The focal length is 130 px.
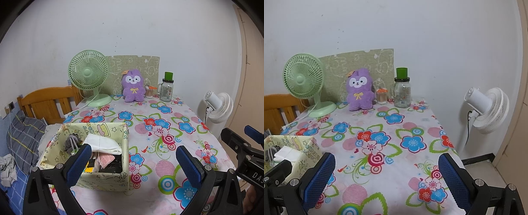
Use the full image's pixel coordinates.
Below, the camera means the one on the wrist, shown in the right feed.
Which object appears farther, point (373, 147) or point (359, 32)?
point (359, 32)

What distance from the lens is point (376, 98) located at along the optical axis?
74.1cm

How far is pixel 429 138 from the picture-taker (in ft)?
1.387

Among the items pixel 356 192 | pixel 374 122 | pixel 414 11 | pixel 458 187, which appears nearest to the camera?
pixel 458 187

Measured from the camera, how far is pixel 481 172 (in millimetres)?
1017

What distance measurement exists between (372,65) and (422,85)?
12.08 inches

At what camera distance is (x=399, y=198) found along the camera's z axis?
234 mm

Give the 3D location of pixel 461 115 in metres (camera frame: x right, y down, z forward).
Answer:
(0.466, 0.051, 0.865)

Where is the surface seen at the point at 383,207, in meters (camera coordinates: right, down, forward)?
(-0.021, 0.201, 0.212)

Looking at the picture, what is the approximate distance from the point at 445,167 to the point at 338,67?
0.744m

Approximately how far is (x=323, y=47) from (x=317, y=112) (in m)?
0.369

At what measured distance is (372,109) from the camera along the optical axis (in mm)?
642

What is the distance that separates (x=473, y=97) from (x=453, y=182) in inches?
26.50

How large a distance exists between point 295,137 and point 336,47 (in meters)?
0.554

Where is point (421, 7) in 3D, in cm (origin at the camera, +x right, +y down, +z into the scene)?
(15.2, -55.9, 57.6)

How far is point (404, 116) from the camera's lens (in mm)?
571

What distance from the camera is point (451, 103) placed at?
32.40 inches

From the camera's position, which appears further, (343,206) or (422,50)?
(422,50)

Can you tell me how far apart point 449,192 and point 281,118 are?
1129mm

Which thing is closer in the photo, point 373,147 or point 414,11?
point 373,147

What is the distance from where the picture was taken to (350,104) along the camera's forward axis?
0.629 meters

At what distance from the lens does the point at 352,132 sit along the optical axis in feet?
1.486

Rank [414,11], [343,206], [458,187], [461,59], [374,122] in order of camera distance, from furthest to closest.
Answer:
[461,59] > [414,11] > [374,122] > [343,206] > [458,187]
